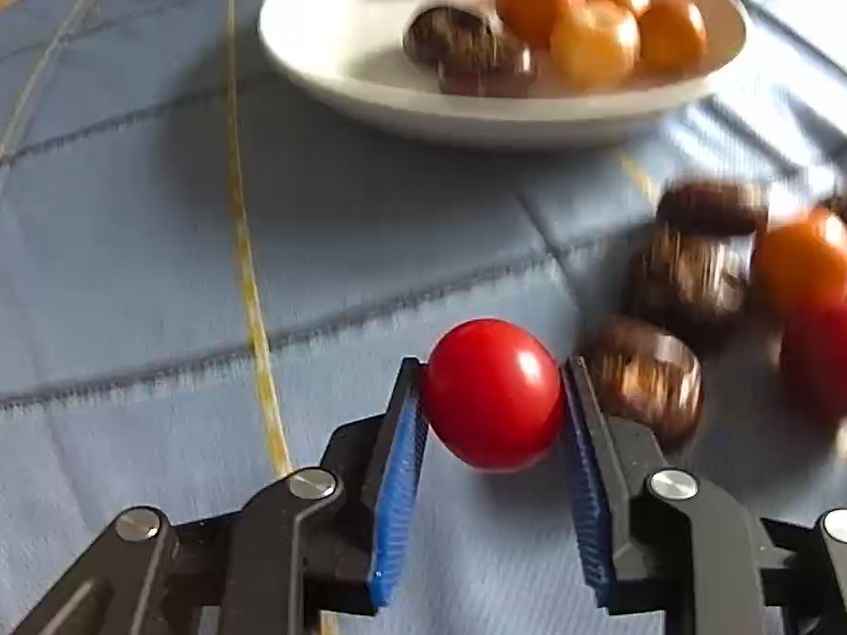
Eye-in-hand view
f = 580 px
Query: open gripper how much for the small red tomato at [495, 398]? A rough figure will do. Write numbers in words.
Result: three centimetres
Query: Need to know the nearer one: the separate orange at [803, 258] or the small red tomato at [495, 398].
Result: the small red tomato
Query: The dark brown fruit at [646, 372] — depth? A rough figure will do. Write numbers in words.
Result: fifteen centimetres
